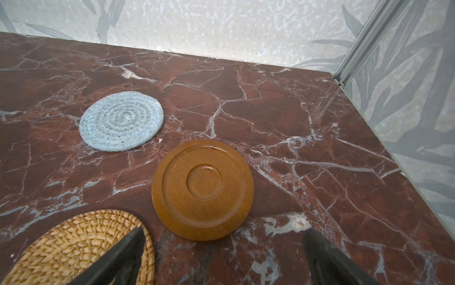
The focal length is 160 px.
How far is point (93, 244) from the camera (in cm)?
13.6
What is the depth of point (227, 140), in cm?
22.7
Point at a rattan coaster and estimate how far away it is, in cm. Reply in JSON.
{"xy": [68, 248], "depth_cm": 13.2}
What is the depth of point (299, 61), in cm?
41.5
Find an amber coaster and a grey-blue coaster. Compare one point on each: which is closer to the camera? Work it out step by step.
Amber coaster: at (202, 186), depth ≈ 17.3 cm
Grey-blue coaster: at (122, 121), depth ≈ 21.9 cm
Compare the depths: 17.3 < 21.9
Answer: amber coaster
